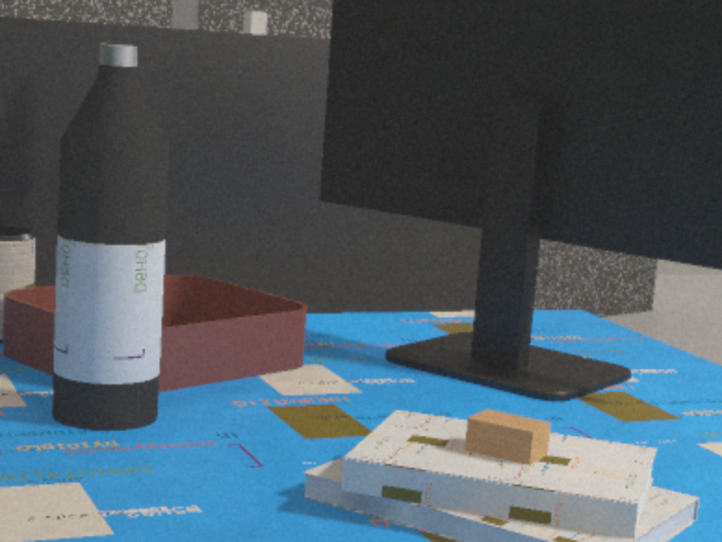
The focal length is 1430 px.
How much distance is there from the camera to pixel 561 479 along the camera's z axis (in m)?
0.991

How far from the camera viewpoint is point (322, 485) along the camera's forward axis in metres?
1.039

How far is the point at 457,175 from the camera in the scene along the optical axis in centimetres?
150.4

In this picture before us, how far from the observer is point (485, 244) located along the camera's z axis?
1.459 metres

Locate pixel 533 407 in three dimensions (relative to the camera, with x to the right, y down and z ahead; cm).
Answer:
(16.3, 12.9, 134.7)

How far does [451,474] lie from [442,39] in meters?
0.640

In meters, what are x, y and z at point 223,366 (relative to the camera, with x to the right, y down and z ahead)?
(-0.130, 0.091, 1.355)

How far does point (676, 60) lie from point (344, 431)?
0.472 m

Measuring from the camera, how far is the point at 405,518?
100.2 centimetres

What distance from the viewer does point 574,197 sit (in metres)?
1.422

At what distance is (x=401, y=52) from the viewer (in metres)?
1.533

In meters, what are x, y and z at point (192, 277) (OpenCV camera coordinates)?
(-0.184, 0.007, 1.561)

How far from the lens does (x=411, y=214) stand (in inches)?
60.83

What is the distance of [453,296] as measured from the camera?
2088 mm
